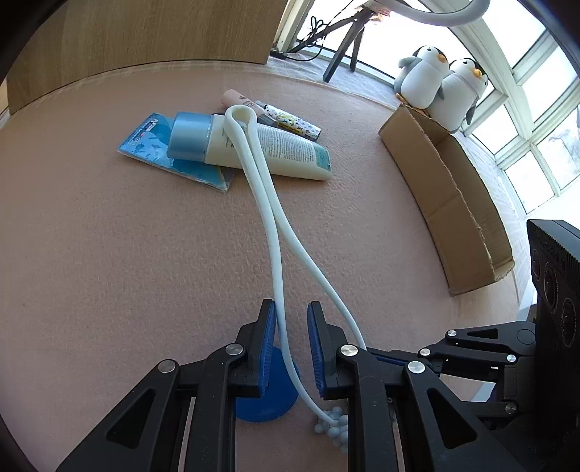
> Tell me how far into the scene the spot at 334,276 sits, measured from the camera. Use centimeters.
16.5 cm
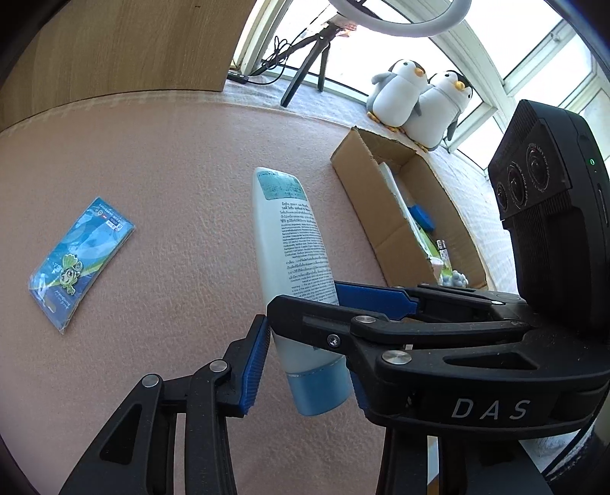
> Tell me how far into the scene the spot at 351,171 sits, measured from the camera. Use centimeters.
28.2 cm
